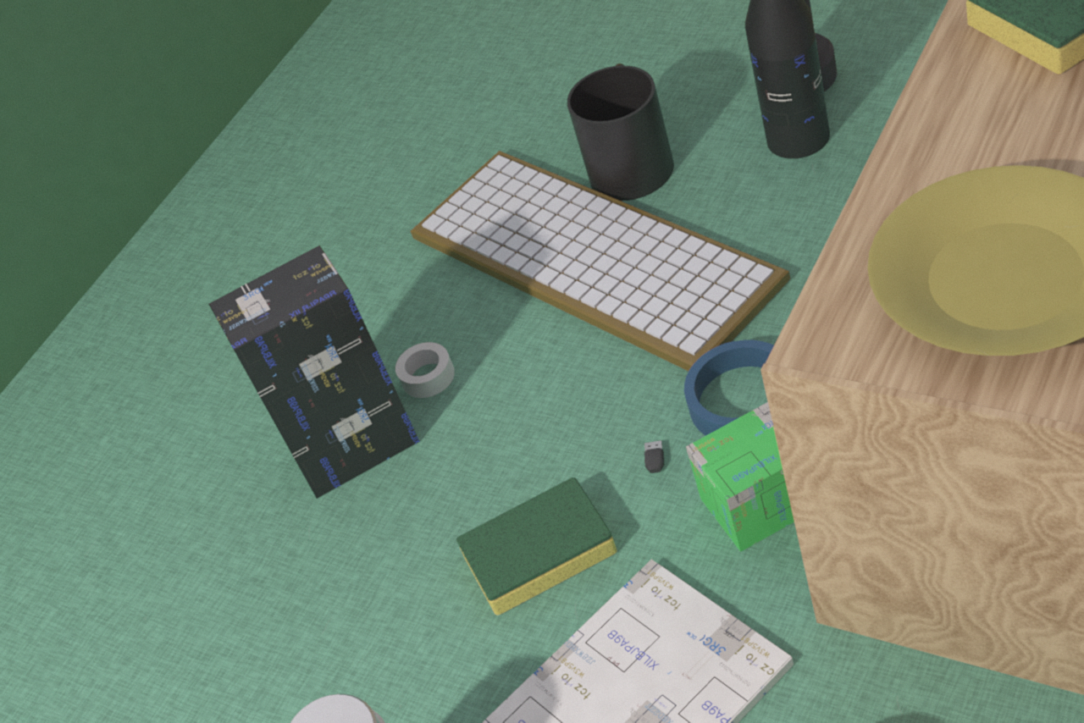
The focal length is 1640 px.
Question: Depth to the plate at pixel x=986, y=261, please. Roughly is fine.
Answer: 1.01 m

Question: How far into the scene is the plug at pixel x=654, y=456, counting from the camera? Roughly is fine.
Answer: 1.32 m

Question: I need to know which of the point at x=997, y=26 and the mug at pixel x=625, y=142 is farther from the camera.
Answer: The mug at pixel x=625, y=142

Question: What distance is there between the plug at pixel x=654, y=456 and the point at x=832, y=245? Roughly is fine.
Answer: 0.32 m

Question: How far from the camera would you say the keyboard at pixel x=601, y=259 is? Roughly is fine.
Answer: 1.48 m

